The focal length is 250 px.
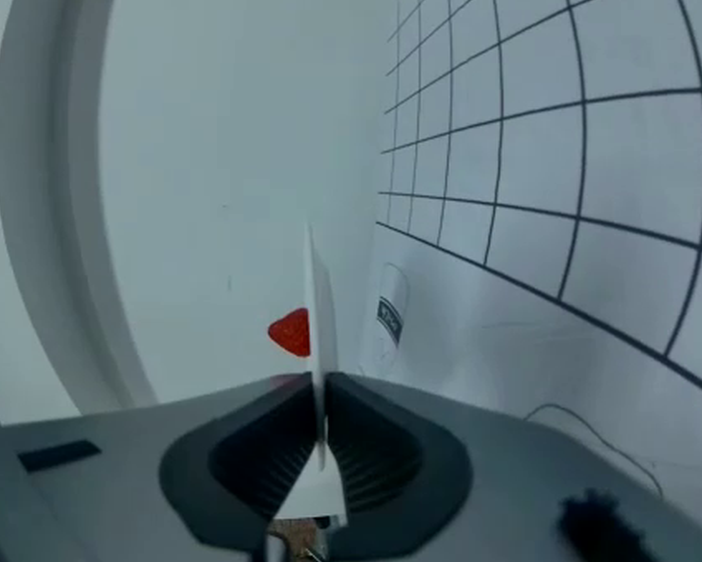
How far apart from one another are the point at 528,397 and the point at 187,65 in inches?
25.42

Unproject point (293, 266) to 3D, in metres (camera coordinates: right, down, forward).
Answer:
(-0.121, -0.031, 0.523)

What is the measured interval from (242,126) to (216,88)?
0.298ft

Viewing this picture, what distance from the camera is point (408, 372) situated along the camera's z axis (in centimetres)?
33.6

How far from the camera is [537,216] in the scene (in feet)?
0.466

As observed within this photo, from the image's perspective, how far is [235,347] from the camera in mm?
587

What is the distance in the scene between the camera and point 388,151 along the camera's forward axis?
1.312 feet

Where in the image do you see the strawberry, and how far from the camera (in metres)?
(290, 334), 0.157 metres

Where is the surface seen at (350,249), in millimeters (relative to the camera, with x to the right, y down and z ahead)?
(-1, -67, 532)

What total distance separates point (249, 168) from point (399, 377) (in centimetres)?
44.3

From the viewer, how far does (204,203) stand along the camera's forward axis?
1.387 feet

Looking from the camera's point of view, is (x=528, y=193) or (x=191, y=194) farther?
(x=191, y=194)

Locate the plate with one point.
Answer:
(313, 307)

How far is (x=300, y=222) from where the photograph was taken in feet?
1.591

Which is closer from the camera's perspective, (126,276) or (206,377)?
(126,276)

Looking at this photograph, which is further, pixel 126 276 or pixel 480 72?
pixel 126 276

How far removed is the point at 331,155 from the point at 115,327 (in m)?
0.687

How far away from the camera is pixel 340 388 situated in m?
0.098

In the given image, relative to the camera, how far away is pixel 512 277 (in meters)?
0.169
